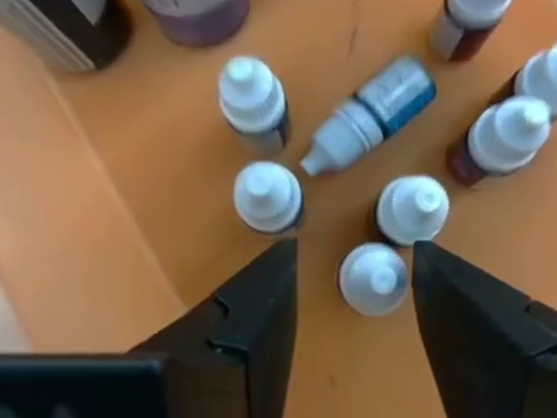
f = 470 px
Which way is the orange tray at pixel (118,231), left or right of the gripper jaws?

Left

If the gripper moves 21 mm in the direction it points, is it still short of the orange tray at pixel (118,231), or not? Yes or no?

Yes

